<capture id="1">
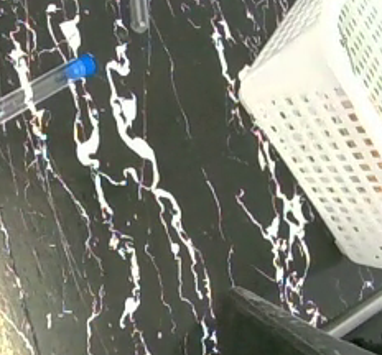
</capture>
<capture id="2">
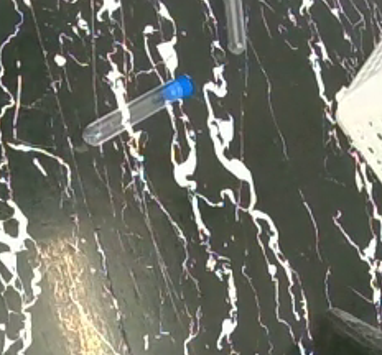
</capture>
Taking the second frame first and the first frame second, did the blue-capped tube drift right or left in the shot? left
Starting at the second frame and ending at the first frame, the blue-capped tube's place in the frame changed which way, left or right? left
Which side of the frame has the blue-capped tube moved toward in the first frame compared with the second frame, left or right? left
